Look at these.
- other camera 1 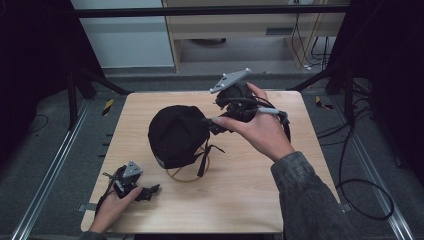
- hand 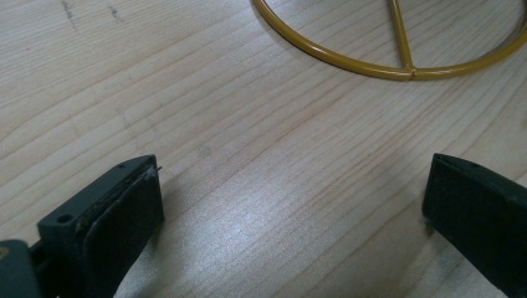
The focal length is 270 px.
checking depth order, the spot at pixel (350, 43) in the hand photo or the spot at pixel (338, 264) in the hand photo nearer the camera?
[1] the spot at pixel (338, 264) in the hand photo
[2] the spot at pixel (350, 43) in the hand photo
1
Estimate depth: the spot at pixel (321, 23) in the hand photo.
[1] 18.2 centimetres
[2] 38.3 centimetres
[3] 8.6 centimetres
1
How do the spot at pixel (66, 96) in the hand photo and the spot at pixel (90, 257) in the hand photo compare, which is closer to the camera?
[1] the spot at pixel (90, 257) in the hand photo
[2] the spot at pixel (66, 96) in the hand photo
1
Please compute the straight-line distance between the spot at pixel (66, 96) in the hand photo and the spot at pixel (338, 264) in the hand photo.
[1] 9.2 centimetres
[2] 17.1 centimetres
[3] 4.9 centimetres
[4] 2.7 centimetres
2
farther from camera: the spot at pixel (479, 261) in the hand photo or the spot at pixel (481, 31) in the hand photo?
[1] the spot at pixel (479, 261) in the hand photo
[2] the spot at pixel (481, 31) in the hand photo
2
